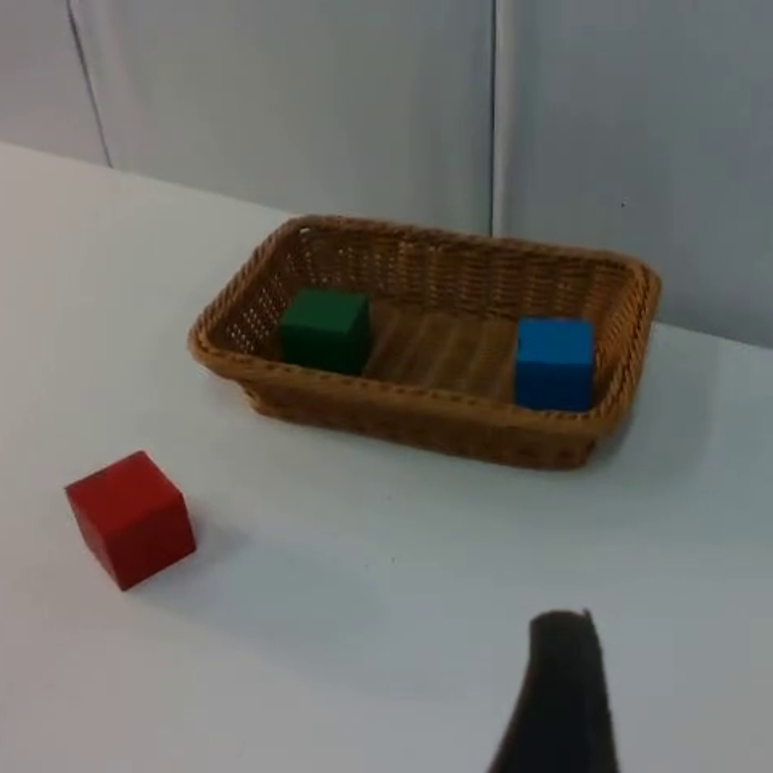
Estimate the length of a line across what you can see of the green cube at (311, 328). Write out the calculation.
Physical size ~ 6.3 cm
Edge pixels: (280, 324), (369, 336)
Size in pixels = sqrt((369 - 280)**2 + (336 - 324)**2) = 90 px
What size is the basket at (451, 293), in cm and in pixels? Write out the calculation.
Physical size ~ 29.2 cm
Edge pixels: (212, 301), (640, 372)
Size in pixels = sqrt((640 - 212)**2 + (372 - 301)**2) = 434 px
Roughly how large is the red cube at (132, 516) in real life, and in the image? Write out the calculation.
Physical size ~ 6.5 cm
Edge pixels: (108, 468), (158, 568)
Size in pixels = sqrt((158 - 108)**2 + (568 - 468)**2) = 112 px
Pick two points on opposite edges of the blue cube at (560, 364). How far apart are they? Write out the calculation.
Physical size ~ 4.9 cm
Edge pixels: (515, 363), (593, 366)
Size in pixels = sqrt((593 - 515)**2 + (366 - 363)**2) = 78 px
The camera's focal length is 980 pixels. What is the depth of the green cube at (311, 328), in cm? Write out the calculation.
Depth = focal length * physical size / size in pixels = 980 * 6.3 / 90 = 68.6 cm
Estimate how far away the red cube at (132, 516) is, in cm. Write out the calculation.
Depth = focal length * physical size / size in pixels = 980 * 6.5 / 112 = 56.9 cm
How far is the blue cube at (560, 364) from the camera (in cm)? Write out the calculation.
Depth = focal length * physical size / size in pixels = 980 * 4.9 / 78 = 61.6 cm
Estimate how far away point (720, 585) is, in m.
0.569
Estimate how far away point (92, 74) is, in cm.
89.1
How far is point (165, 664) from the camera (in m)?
0.531
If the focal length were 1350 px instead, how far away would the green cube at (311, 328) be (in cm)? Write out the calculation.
Depth = focal length * physical size / size in pixels = 1350 * 6.3 / 90 = 94.5 cm
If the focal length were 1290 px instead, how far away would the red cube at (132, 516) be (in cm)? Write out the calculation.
Depth = focal length * physical size / size in pixels = 1290 * 6.5 / 112 = 74.9 cm
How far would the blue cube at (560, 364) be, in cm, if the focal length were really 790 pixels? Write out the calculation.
Depth = focal length * physical size / size in pixels = 790 * 4.9 / 78 = 49.6 cm
